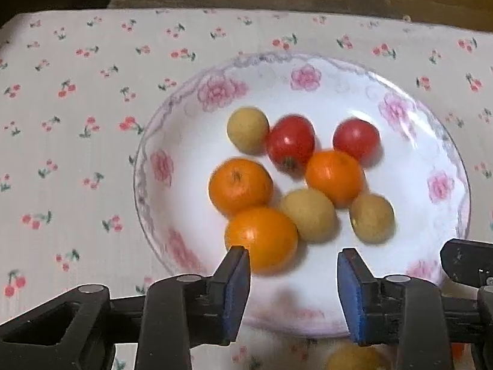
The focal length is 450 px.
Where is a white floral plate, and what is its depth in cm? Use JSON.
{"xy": [419, 173], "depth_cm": 27.2}
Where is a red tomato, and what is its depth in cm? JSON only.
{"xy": [290, 143], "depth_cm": 25.8}
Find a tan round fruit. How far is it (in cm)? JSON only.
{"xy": [309, 209], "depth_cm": 23.0}
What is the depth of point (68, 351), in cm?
6.6
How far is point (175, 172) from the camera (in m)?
0.250
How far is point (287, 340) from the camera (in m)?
0.216
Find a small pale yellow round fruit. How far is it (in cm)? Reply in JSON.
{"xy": [246, 127], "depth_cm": 26.3}
